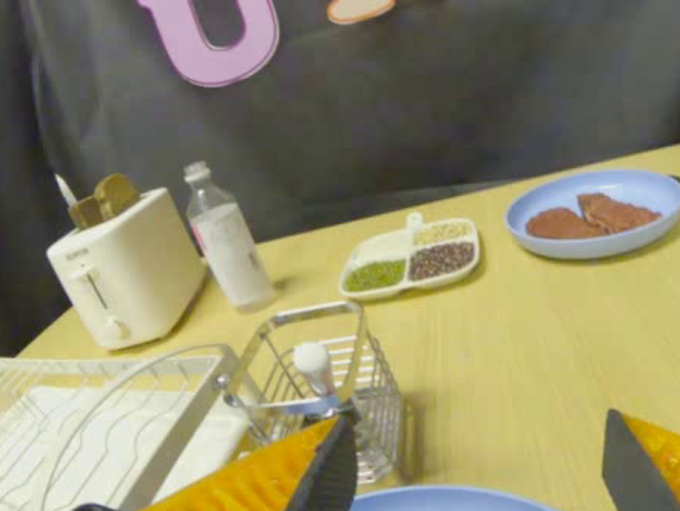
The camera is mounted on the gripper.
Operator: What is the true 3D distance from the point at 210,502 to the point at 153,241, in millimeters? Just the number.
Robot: 621
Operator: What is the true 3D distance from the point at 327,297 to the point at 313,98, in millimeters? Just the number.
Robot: 497
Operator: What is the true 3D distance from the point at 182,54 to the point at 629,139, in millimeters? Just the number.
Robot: 888
